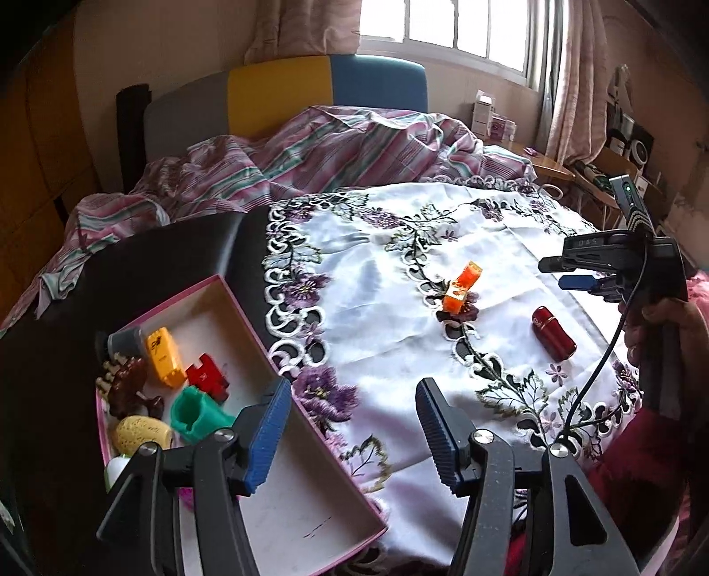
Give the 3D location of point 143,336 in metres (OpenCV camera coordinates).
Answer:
(-0.219, 0.028, 0.223)

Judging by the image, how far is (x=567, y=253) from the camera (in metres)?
0.194

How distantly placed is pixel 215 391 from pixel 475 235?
17.04 inches

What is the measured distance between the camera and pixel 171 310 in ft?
0.879

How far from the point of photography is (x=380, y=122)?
0.585m

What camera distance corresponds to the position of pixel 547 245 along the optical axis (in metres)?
0.414

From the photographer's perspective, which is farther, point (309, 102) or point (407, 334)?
point (309, 102)

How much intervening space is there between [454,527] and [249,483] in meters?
0.181

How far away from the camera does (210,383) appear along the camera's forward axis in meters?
0.211

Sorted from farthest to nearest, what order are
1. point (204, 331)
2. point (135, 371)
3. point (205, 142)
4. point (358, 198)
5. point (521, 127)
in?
point (521, 127) → point (205, 142) → point (358, 198) → point (204, 331) → point (135, 371)

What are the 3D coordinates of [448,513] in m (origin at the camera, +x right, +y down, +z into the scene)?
(0.072, 0.153, 0.152)

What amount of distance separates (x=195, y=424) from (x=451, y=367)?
22.4cm

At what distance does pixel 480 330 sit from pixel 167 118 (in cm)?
119.5

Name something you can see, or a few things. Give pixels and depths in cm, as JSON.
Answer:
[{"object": "rumpled striped blanket", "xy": [309, 150], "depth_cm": 64.6}, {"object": "headboard", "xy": [328, 89], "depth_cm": 73.2}, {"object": "orange block", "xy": [461, 288], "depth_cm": 29.2}, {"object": "green cup", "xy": [197, 412], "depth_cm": 16.3}, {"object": "white embroidered cloth", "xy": [390, 310], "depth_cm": 29.7}, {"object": "red capsule", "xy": [553, 332], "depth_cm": 25.3}]

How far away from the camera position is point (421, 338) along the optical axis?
27.2cm

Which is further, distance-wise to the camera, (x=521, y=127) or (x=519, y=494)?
(x=521, y=127)

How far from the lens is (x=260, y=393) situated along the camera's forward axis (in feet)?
0.730

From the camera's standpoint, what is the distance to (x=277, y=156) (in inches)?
25.38
